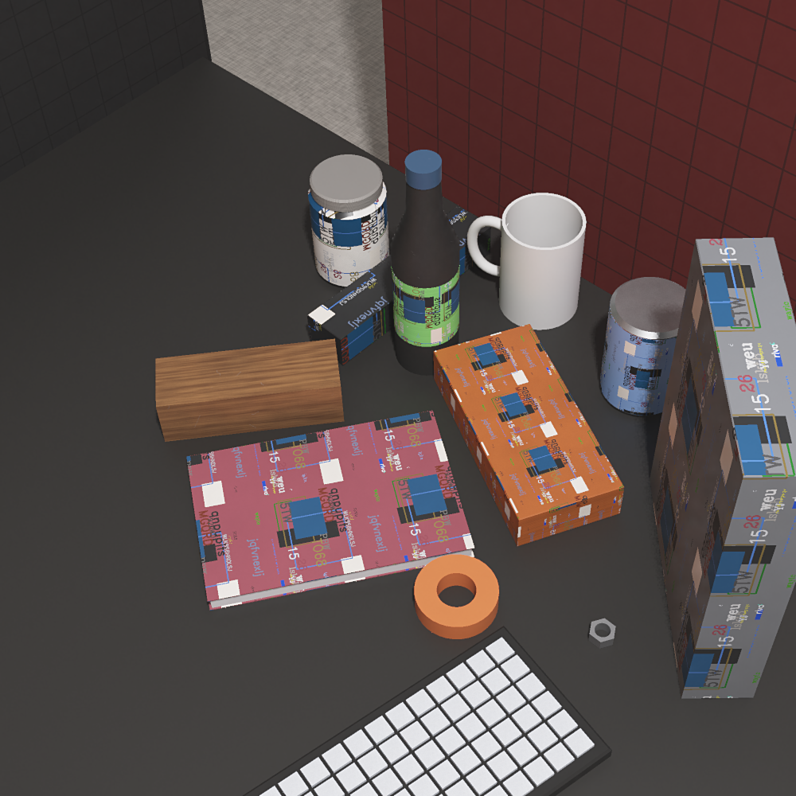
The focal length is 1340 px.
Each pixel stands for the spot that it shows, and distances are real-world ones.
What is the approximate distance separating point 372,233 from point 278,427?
0.21 metres

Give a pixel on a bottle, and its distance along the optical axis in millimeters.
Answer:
[424, 269], 1142 millimeters

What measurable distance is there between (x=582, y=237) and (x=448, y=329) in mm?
148

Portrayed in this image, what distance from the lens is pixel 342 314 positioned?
1250 millimetres

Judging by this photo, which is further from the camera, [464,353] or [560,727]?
[464,353]

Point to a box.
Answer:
(728, 468)

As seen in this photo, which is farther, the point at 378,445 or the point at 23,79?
the point at 23,79

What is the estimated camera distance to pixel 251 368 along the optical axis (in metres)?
1.19

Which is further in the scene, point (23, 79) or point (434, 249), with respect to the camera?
point (23, 79)

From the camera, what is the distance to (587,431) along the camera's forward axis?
1.15 metres

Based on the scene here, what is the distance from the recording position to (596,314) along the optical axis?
129.1 cm

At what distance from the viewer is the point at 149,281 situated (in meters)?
1.34

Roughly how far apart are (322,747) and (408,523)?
210 mm

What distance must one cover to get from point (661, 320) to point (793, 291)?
1.729 ft

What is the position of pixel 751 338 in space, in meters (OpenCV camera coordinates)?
(0.233, -0.039, 0.882)

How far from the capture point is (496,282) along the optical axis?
1324mm

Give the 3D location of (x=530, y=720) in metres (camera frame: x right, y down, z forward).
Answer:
(0.099, 0.241, 1.003)

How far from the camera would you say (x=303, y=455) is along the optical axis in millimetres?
1174

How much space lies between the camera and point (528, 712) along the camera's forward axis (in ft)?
3.31
